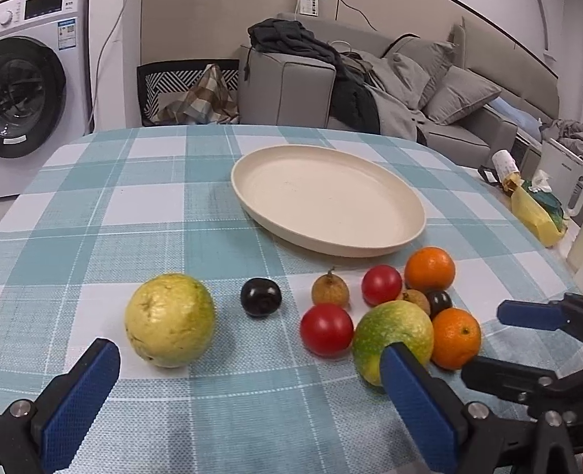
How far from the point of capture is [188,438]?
124 millimetres

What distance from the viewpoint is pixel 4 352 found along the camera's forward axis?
0.123 metres

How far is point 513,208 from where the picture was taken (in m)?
0.626

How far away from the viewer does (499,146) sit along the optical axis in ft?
4.545

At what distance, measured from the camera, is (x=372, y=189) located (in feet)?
1.182

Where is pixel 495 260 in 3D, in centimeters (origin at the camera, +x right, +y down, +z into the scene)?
(23.7, 2.3, 30.3)

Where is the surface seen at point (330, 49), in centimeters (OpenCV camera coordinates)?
(15.4, -65.3, 94.9)

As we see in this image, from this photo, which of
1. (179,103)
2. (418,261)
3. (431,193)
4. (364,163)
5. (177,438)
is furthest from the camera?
(179,103)

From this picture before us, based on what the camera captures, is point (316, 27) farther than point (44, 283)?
Yes

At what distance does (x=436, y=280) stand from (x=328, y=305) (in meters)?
0.095

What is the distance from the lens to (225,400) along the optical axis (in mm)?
146

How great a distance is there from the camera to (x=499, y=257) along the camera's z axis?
0.310 metres

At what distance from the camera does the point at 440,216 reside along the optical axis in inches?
13.98

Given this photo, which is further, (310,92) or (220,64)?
(220,64)

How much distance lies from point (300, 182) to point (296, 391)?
0.234 m

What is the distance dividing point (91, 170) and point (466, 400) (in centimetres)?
43.1

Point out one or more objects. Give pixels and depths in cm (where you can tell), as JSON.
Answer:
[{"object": "cream plate", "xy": [404, 216], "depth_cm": 31.4}, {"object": "table", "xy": [155, 216], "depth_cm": 26.1}, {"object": "washing machine", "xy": [19, 95], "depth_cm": 85.9}, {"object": "yellow packet", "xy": [534, 215]}, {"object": "grey sofa", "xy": [286, 90], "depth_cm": 90.8}]

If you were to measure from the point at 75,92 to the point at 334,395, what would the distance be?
117.8 centimetres
